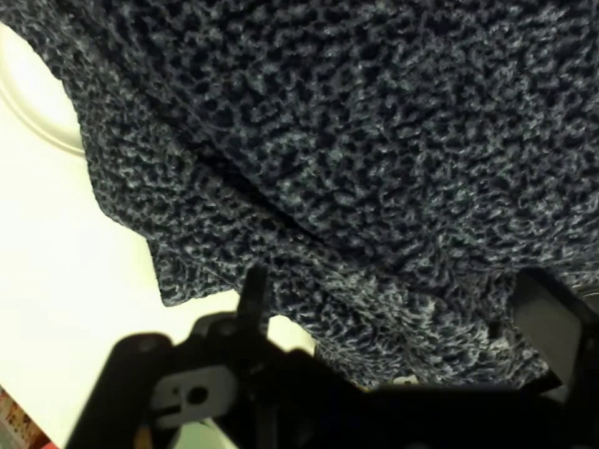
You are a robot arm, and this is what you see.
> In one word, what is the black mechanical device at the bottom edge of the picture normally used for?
Gripping
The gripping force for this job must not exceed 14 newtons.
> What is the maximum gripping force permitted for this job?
14 newtons
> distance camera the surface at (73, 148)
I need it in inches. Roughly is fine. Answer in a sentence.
I'd say 15 inches.
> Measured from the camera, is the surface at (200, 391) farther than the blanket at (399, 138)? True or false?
False
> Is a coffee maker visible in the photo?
No, there is no coffee maker visible in the photo.
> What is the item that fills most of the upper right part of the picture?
It is a dark grey piece of fabric with a bumpy, mottled texture.
